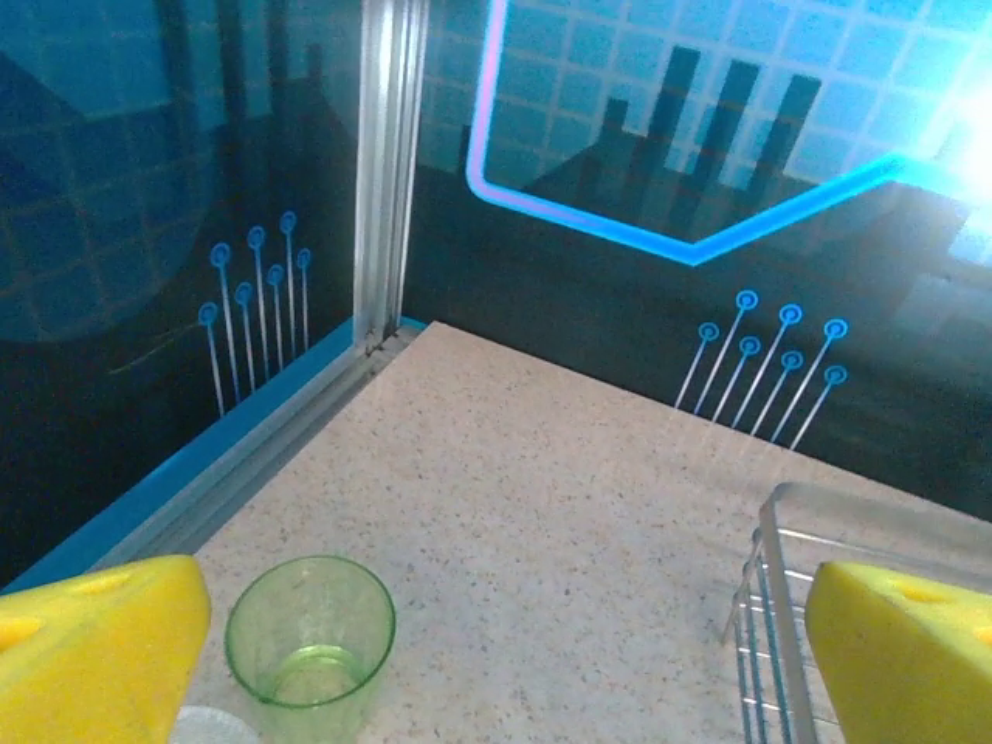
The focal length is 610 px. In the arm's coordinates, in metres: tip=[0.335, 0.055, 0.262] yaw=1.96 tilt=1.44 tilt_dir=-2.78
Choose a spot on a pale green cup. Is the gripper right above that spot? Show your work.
Pale green cup: at (310, 628)
Spot straight below the gripper: below the picture
Gap right in the picture ≈ -0.062 m
Gap up in the picture ≈ 0.127 m
Picture right, in the arm's axes = (cos(yaw), sin(yaw)) = (cos(1.96), sin(1.96)) = (-0.379, 0.925)
Picture up, in the arm's axes = (-sin(yaw), cos(yaw)) = (-0.925, -0.379)
Move = gap right · picture right + gap up · picture up = -0.062 · (-0.379, 0.925) + 0.127 · (-0.925, -0.379) = (-0.094, -0.105) m
Goal = tip + move = (0.335, 0.055) + (-0.094, -0.105) = (0.241, -0.050) m
Distance to move = √((-0.094)² + (-0.105)²) = 0.141 m
Lined up (within 0.02 m)? 0.141 ≥ 0.02, so no
